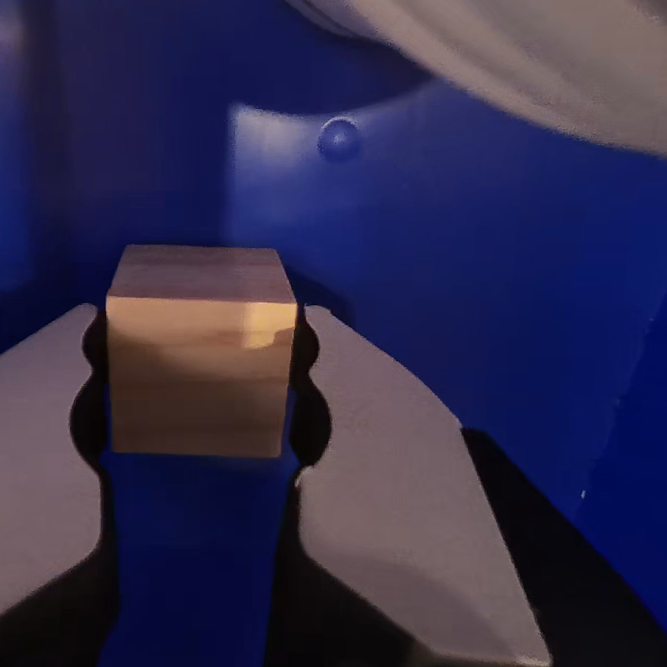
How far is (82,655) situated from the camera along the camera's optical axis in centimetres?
6.9

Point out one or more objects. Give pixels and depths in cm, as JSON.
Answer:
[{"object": "wooden cube", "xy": [199, 376], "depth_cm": 12.3}]

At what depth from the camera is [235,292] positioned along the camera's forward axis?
0.399ft

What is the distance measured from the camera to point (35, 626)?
5.8cm

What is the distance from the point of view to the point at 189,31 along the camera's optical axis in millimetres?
131

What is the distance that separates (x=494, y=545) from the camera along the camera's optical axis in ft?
0.260

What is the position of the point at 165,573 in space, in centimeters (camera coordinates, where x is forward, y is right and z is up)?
(18.1, -5.7, -7.8)

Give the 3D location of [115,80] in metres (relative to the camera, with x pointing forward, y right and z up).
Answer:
(0.131, -0.052, 0.058)

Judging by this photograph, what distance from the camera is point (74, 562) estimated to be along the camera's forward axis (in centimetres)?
6.3

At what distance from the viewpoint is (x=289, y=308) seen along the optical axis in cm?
12.1

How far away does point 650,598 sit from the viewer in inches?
7.32
